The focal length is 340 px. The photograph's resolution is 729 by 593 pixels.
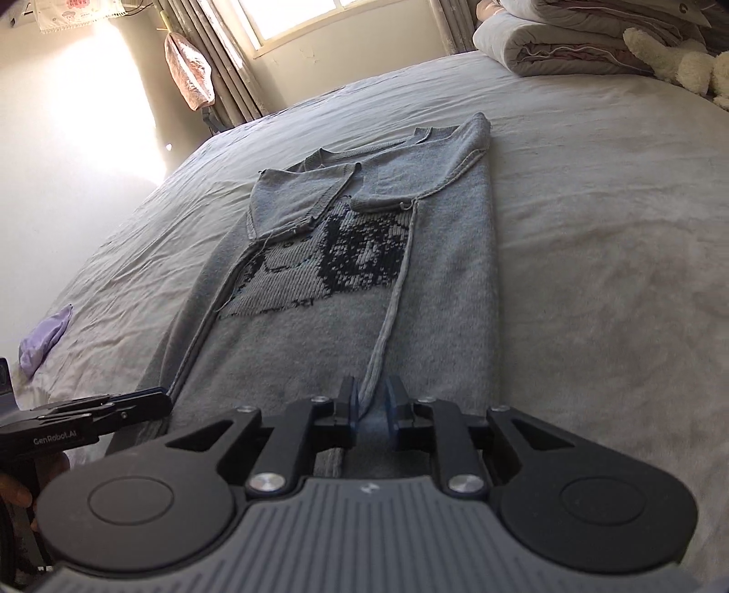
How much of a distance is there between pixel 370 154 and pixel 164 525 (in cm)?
47.7

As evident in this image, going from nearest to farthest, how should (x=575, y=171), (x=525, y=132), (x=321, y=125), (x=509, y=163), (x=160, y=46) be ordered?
(x=575, y=171) < (x=509, y=163) < (x=525, y=132) < (x=321, y=125) < (x=160, y=46)

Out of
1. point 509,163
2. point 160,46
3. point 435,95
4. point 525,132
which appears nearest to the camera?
point 509,163

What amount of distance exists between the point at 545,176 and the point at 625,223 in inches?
3.85

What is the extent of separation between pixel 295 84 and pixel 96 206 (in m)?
1.63

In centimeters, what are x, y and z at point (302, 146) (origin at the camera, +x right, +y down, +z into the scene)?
(-13.2, -31.7, 62.9)

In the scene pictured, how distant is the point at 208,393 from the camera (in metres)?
0.21

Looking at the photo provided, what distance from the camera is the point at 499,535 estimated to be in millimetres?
41

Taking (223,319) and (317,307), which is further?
(223,319)

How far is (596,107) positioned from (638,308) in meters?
0.38

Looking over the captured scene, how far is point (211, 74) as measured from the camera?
184.4 cm

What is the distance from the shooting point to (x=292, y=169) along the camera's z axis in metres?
0.49

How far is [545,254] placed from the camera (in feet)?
0.64

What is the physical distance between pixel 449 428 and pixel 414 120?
0.54 meters

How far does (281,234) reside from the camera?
0.33 meters

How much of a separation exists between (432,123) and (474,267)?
1.186ft

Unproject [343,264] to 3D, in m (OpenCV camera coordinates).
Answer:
(-0.018, -0.030, 0.259)

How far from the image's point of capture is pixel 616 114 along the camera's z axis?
1.007ft

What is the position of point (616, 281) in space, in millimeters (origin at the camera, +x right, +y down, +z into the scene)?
(146, -12, 159)

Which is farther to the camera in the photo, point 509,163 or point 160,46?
point 160,46

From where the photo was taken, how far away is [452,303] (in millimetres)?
189

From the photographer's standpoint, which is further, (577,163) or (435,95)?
(435,95)

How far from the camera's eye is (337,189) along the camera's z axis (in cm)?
36.7
